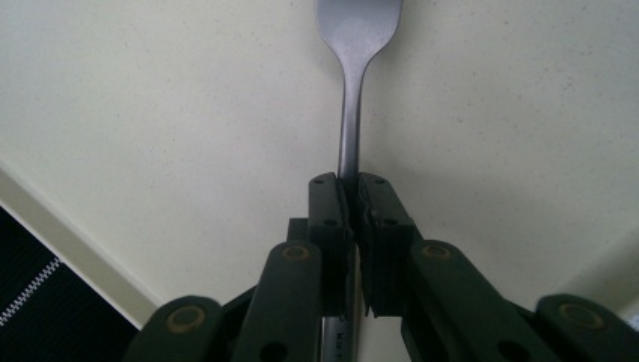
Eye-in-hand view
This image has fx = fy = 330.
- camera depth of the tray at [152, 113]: 14.0 cm
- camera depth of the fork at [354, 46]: 8.0 cm
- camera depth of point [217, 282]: 14.9 cm
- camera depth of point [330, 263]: 7.4 cm
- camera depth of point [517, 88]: 9.8 cm
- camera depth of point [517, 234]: 10.7 cm
